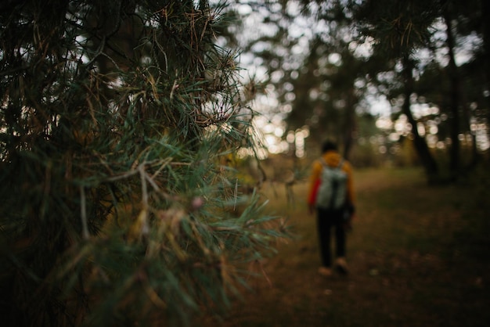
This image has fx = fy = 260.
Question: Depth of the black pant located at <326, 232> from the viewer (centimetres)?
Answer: About 337.8 cm.

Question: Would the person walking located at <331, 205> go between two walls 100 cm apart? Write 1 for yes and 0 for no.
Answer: 1

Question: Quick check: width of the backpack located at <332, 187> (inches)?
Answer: About 13.1 in.

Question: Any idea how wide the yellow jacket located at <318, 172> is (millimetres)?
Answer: About 682 mm.

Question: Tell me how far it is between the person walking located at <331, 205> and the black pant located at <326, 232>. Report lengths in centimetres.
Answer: About 37.9 cm.

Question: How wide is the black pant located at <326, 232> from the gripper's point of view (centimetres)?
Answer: About 34.3 cm.

